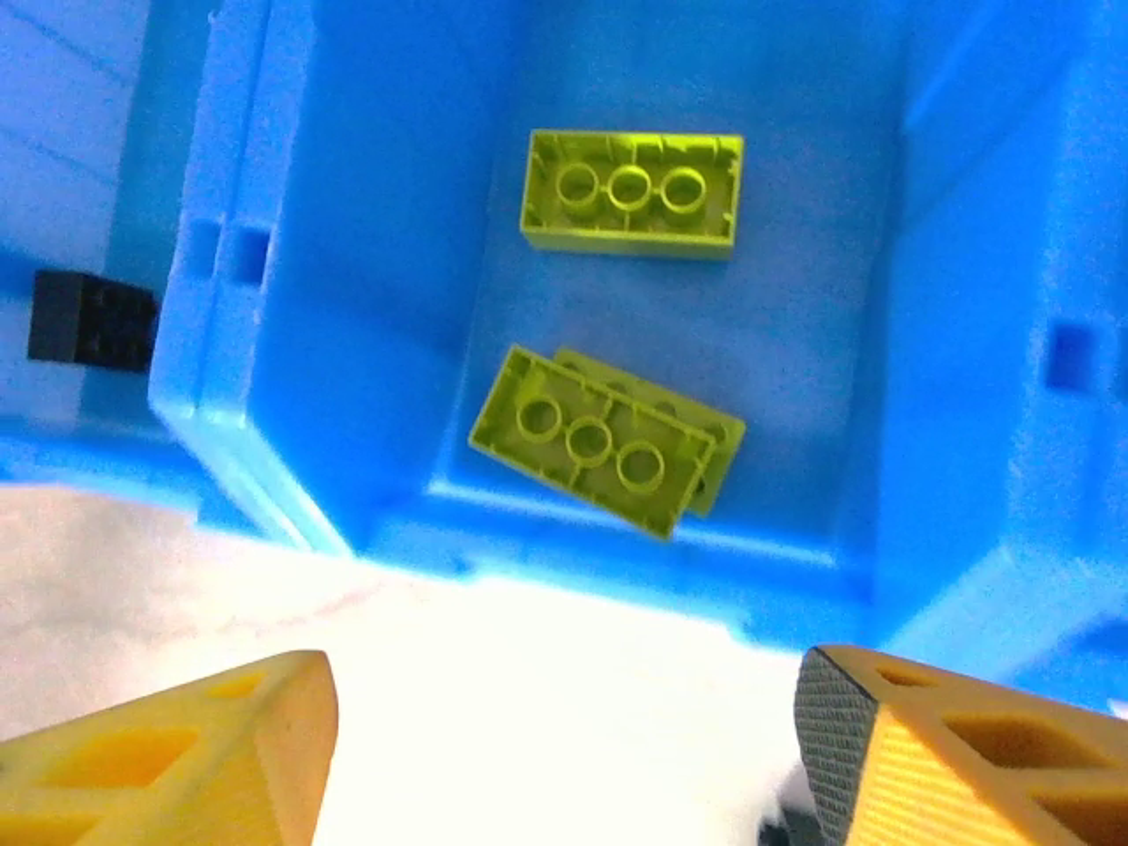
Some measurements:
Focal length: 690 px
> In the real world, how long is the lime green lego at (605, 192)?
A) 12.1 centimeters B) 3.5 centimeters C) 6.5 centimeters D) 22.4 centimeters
C) 6.5 centimeters
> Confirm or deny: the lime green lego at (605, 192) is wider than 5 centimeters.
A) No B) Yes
A) No
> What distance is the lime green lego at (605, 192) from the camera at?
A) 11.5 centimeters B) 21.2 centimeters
B) 21.2 centimeters
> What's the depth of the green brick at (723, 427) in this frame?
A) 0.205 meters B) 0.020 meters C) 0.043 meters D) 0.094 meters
A) 0.205 meters
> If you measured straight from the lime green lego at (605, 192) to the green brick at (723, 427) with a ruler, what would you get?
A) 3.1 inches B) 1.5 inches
A) 3.1 inches
